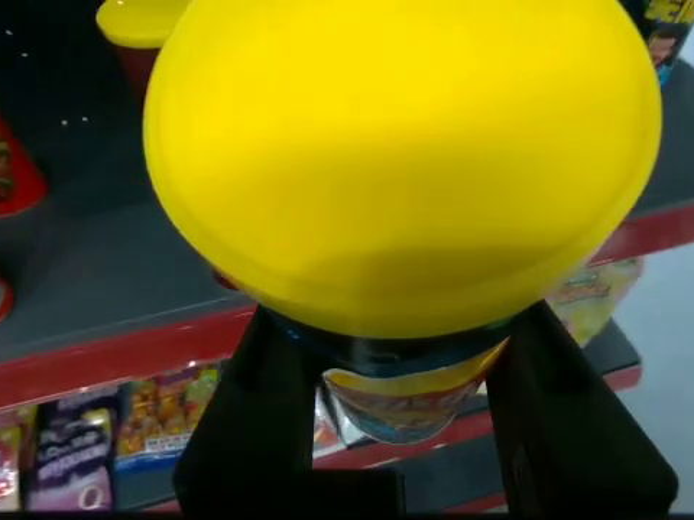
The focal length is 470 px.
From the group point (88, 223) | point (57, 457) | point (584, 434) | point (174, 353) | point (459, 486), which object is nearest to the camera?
point (584, 434)

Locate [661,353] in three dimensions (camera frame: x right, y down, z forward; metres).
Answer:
(0.877, 0.260, 1.274)

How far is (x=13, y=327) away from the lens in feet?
1.196

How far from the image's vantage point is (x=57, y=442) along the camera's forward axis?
2.368 ft

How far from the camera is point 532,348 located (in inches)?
3.30

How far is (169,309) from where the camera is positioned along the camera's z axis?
0.365 m

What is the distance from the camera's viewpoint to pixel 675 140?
18.60 inches

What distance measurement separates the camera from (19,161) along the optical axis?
0.438 m

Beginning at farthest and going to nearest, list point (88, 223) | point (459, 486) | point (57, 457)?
1. point (459, 486)
2. point (57, 457)
3. point (88, 223)

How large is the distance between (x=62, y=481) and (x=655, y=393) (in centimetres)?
135.9

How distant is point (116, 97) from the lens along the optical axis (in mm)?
532

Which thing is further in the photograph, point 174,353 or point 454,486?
point 454,486

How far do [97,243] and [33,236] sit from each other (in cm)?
6.4

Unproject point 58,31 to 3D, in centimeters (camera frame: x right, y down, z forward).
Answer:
(-28.4, -22.6, 47.2)

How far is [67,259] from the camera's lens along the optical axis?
410mm

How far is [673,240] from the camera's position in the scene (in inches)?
16.92

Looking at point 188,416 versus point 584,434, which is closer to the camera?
point 584,434

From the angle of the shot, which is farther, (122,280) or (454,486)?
(454,486)

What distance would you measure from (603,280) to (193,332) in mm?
608

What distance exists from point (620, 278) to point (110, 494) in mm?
815

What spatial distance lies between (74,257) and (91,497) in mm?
445

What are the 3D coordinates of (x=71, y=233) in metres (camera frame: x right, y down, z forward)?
(-0.250, -0.024, 0.432)

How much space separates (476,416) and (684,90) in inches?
20.56
